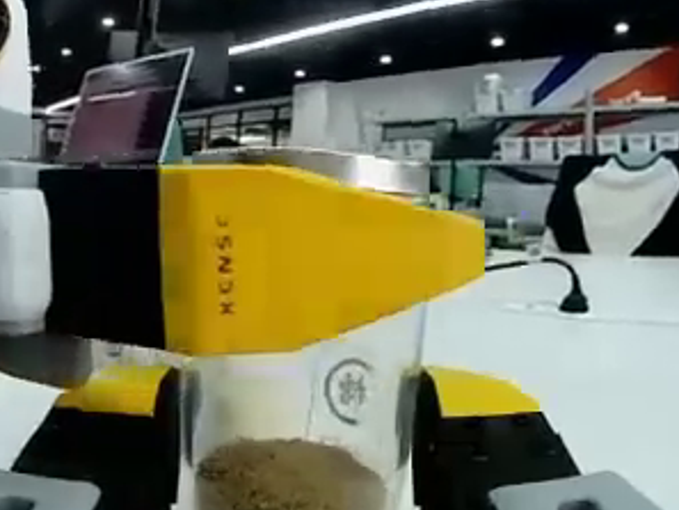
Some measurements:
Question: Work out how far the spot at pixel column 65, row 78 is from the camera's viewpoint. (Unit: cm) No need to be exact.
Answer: About 491 cm

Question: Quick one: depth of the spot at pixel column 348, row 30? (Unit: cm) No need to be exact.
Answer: About 519 cm

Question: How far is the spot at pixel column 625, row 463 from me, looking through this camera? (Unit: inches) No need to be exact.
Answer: About 8 in

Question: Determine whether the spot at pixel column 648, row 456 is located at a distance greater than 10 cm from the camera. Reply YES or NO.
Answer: YES

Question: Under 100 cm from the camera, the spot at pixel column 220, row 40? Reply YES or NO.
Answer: NO

